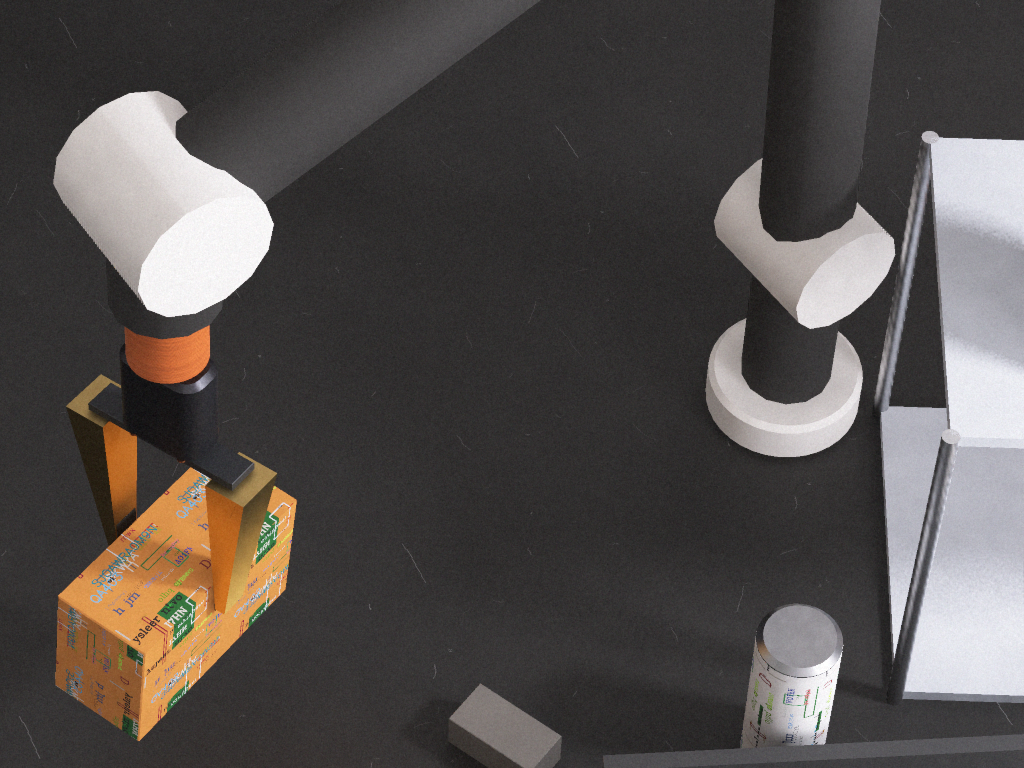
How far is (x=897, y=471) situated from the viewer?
6.823ft

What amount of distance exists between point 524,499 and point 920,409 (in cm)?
28.4

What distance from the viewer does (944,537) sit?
6.715 feet

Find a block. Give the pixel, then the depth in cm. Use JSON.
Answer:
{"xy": [502, 733], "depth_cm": 192.6}

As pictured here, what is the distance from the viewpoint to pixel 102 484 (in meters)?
1.780

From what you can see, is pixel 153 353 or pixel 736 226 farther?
pixel 736 226

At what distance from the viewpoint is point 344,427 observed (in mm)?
2107

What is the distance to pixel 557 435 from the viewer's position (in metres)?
2.105

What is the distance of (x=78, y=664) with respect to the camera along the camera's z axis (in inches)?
70.79

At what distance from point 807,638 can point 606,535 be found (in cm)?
24.3

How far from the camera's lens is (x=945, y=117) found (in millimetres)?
2292

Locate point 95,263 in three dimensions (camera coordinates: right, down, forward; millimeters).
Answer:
(-299, -87, 2193)

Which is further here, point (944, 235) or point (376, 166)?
point (376, 166)

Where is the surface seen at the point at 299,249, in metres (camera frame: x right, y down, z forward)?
(-0.154, -0.097, 2.204)

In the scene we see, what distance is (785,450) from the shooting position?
2086 mm

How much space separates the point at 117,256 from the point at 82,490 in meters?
0.529

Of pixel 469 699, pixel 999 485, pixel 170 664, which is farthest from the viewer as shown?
pixel 999 485

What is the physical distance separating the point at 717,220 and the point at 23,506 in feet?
1.661
